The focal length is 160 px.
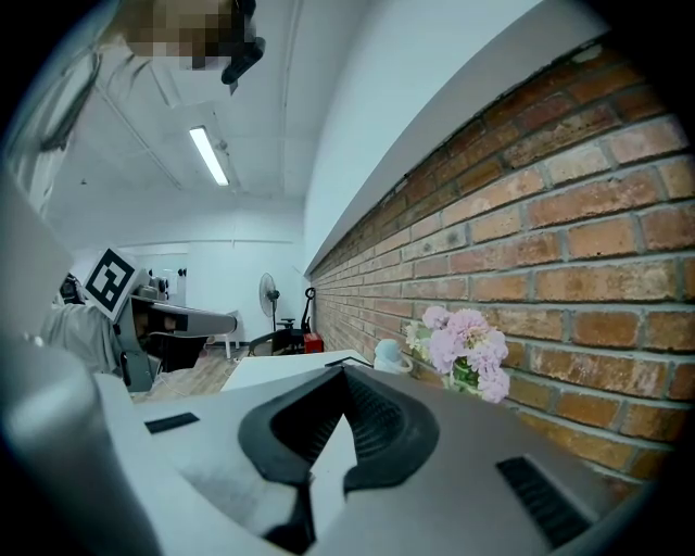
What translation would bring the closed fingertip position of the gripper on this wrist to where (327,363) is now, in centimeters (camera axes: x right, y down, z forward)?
(-8.5, 32.1, 60.2)

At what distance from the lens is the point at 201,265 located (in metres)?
2.645

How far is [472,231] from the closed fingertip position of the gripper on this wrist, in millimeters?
361

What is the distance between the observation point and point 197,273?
2604 mm

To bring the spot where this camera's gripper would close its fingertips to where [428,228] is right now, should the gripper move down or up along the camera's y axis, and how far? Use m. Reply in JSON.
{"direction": "up", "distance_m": 0.200}

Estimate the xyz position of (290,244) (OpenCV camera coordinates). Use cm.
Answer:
(-115.2, -75.7, 317.6)

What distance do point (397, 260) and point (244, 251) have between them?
129.49 inches

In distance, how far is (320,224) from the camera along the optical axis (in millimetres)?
1240

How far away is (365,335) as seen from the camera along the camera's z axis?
779 mm

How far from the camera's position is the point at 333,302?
4.581 feet

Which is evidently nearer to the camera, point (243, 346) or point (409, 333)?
point (409, 333)

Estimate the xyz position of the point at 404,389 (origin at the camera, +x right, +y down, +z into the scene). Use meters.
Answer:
(0.030, 0.056, 0.075)

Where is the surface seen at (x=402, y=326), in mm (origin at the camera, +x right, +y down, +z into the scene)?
(180, 145, 513)

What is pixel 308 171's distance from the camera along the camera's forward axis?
2381 millimetres

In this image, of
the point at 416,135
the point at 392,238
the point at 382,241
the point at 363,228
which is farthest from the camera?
the point at 363,228

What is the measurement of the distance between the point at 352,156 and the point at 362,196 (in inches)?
7.60

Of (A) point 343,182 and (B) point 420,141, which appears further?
(A) point 343,182

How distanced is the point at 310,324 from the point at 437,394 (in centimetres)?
264.5

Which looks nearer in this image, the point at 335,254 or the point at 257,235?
the point at 335,254

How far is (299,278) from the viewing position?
3.173 metres

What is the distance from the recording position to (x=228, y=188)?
9.127 ft

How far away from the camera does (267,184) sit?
2.733m

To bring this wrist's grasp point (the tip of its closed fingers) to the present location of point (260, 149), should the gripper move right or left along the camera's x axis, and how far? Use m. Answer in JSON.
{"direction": "left", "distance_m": 1.272}

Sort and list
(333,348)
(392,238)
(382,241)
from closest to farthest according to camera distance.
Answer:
(392,238)
(382,241)
(333,348)

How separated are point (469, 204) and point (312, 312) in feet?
8.228

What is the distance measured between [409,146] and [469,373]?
0.470 m

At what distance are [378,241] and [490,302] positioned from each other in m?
0.497
